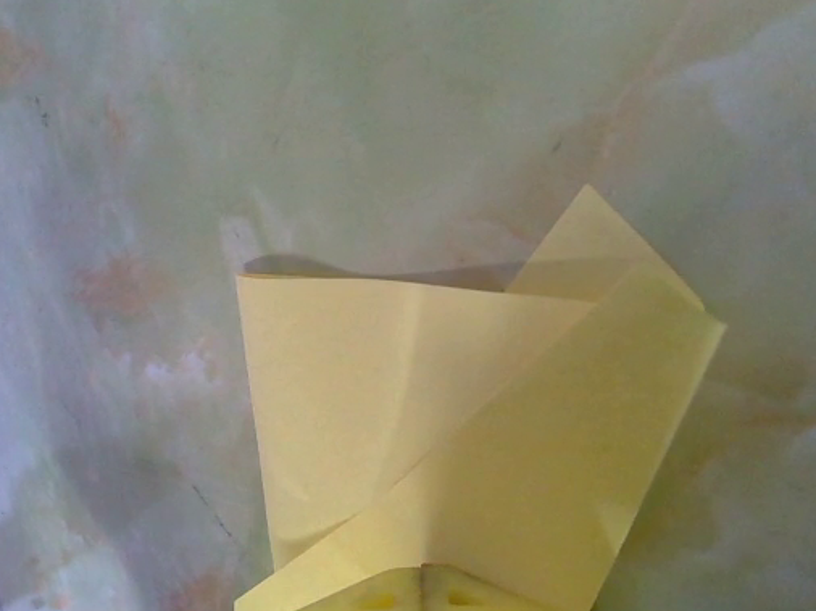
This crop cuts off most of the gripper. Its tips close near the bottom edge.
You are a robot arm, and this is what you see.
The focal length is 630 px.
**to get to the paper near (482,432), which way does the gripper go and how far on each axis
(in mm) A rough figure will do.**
Right: 7 mm, up: 30 mm and back: 1 mm.

